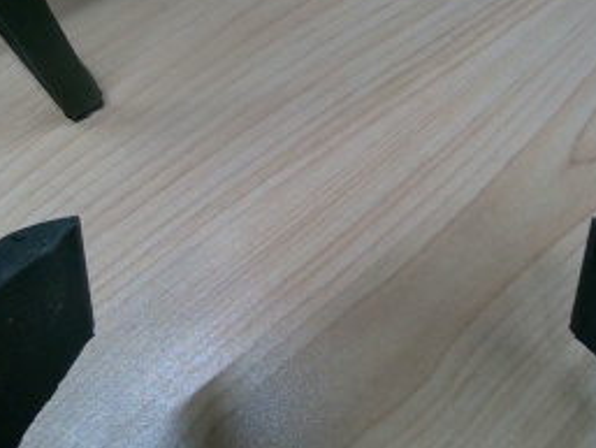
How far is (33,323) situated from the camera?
0.077m

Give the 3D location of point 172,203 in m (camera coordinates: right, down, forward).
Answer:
(-0.055, -0.009, 0.218)

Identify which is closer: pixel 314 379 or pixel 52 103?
pixel 314 379

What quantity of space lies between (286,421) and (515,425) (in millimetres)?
71

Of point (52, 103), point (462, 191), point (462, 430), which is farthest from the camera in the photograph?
point (52, 103)

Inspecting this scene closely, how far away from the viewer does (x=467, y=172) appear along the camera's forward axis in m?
0.207

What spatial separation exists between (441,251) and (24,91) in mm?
236

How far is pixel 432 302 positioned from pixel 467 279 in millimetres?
16

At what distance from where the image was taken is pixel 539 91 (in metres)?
0.224

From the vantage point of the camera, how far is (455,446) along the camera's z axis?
0.156m

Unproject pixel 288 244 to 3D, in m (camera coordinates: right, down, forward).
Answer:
(-0.004, 0.008, 0.200)

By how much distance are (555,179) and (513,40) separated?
0.082 meters

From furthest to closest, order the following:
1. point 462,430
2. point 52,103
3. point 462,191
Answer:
point 52,103, point 462,191, point 462,430

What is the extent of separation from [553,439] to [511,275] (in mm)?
54

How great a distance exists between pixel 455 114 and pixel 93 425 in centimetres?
19.0

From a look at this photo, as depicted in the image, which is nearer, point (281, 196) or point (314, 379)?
point (314, 379)

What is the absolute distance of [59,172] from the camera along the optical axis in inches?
9.28

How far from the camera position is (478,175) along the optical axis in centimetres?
20.6

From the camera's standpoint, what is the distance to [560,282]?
0.180m

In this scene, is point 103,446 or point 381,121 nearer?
point 103,446

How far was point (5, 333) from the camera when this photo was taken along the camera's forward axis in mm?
71

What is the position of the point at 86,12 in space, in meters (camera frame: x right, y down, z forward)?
(-0.132, -0.132, 0.304)

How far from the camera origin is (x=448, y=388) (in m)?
0.165
